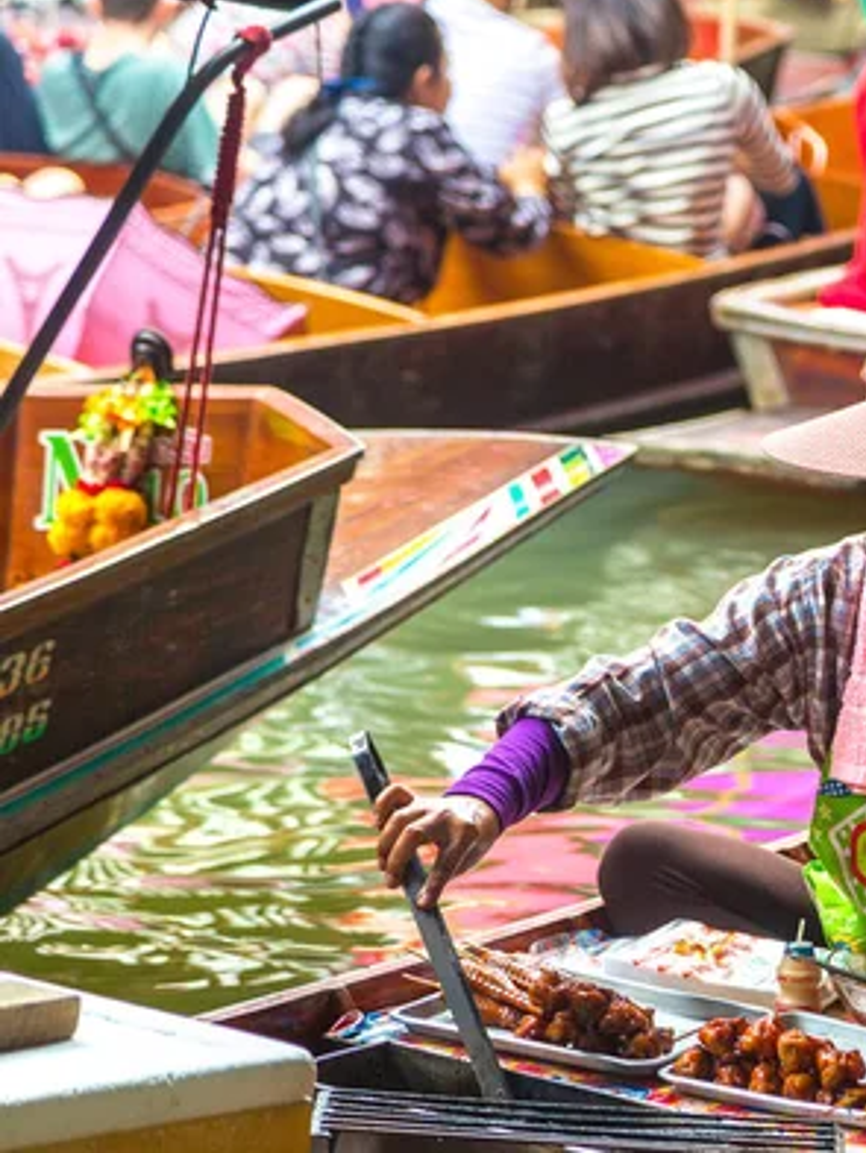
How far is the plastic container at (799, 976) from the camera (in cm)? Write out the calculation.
Edge pixels: (802, 940), (802, 1010)
Actual size ≈ 7.4 cm
Size in pixels = 1010 − 940 = 70 px
Focal length ≈ 5250 px
Distance from the camera = focal length × actual size / size in pixels = 5250 × 7.4 / 70 = 555.0 cm
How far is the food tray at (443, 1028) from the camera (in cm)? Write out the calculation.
Edge pixels: (390, 1016), (691, 1041)
Actual size ≈ 30.5 cm
Size in pixels = √((691 − 390)² + (1041 − 1016)²) = 302 px
Distance from the camera = focal length × actual size / size in pixels = 5250 × 30.5 / 302 = 530.2 cm
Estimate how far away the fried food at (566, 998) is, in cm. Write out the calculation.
Edge pixels: (461, 968), (676, 1040)
Actual size ≈ 23.0 cm
Size in pixels = √((676 − 461)² + (1040 − 968)²) = 227 px
Distance from the camera = focal length × actual size / size in pixels = 5250 × 23.0 / 227 = 531.9 cm
